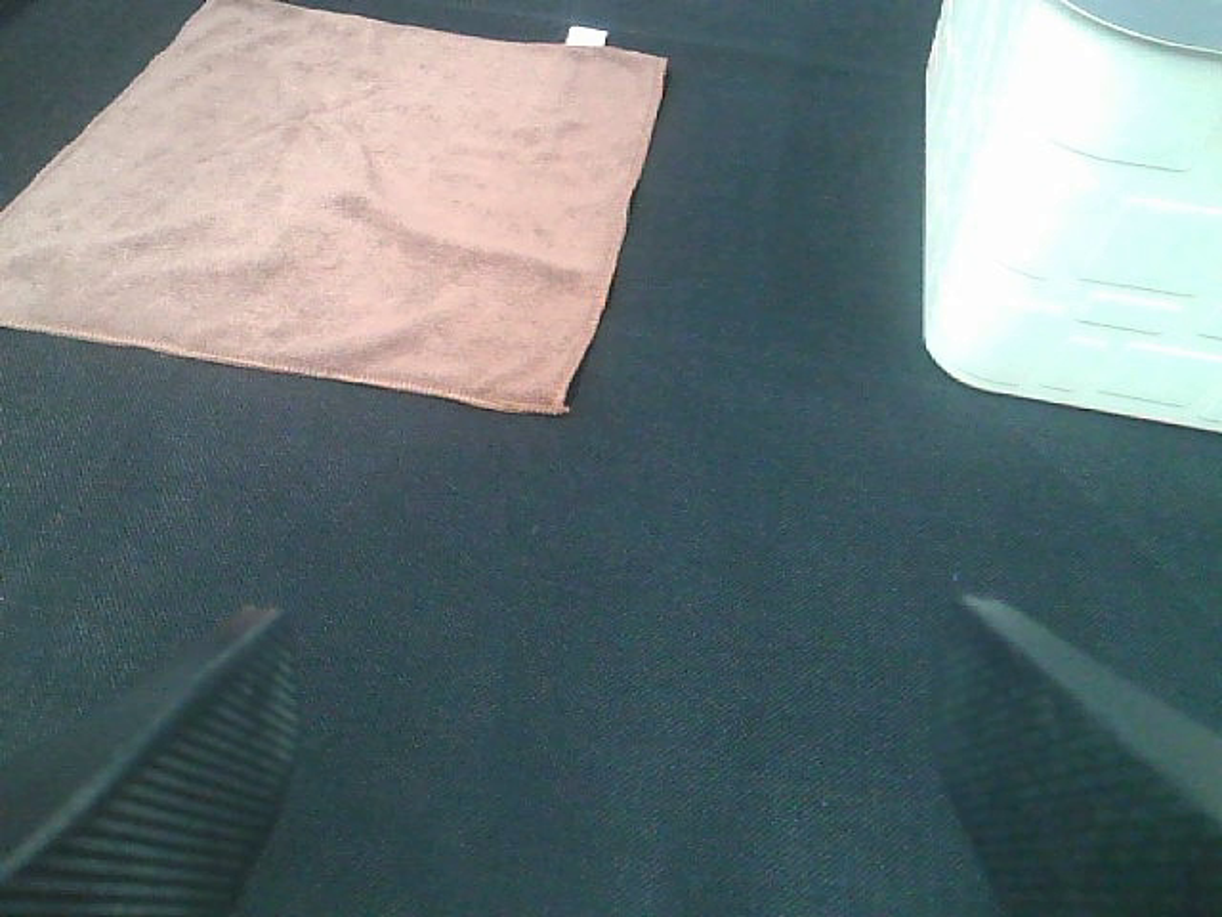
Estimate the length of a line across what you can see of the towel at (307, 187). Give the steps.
True size: about 33.2 cm
Edges: (67, 147), (621, 240)
Size in the image = sqrt((621 - 67)^2 + (240 - 147)^2) = 562 px
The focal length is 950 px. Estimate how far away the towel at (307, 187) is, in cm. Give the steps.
Distance = focal length * true size / size in the image = 950 * 33.2 / 562 = 56.1 cm
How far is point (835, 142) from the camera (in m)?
0.60
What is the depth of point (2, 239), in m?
0.52
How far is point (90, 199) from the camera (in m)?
0.54
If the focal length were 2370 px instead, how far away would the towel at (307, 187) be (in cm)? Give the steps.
Distance = focal length * true size / size in the image = 2370 * 33.2 / 562 = 140.0 cm
